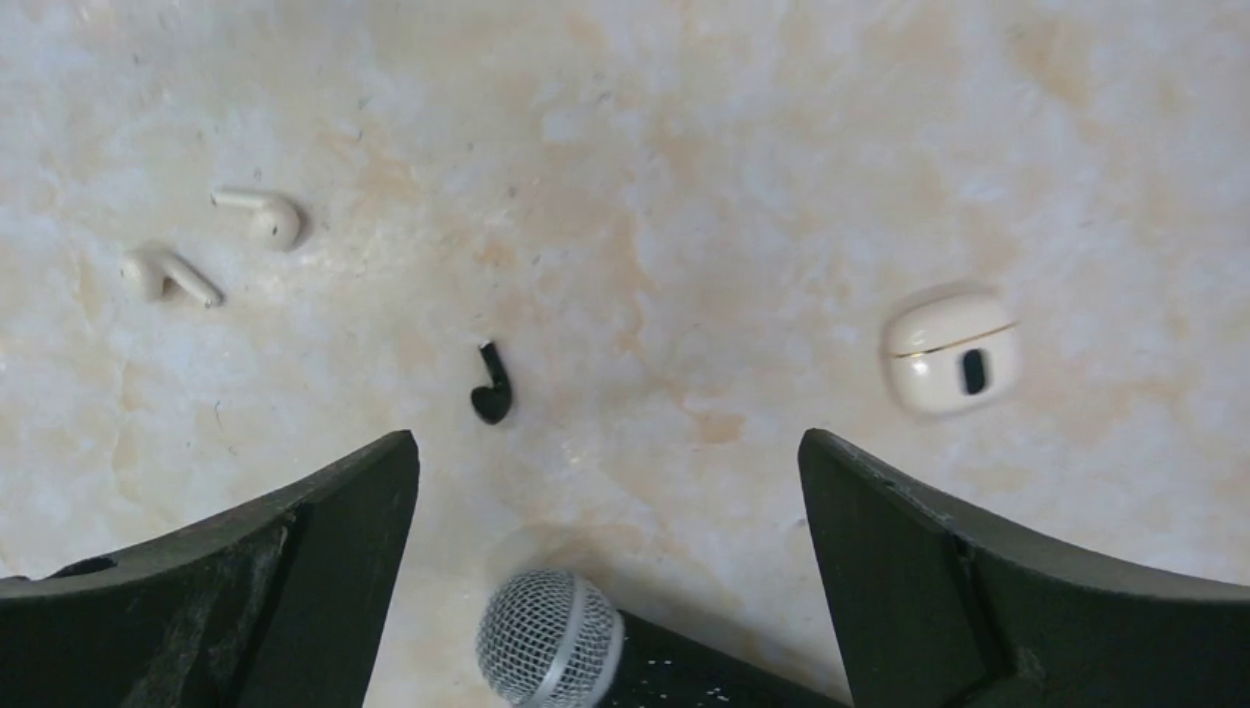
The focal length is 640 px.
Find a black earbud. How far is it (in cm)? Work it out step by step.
Pixel: (493, 397)
Edge pixels: (491, 342), (491, 424)
Size in the image = 424 - 342 = 82 px
Physical size ~ 3.1 cm
Distance = focal length * physical size / size in the image = 640 * 3.1 / 82 = 24.2 cm
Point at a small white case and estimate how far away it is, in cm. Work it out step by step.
Pixel: (952, 342)
Edge pixels: (888, 376), (1016, 333)
Size in the image = sqrt((1016 - 888)**2 + (376 - 333)**2) = 135 px
Physical size ~ 5.2 cm
Distance = focal length * physical size / size in the image = 640 * 5.2 / 135 = 24.7 cm
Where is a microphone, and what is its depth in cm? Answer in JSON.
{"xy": [571, 655], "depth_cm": 21.7}
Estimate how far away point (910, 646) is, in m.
0.093
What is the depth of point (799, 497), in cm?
27.4
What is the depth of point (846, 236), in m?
0.262
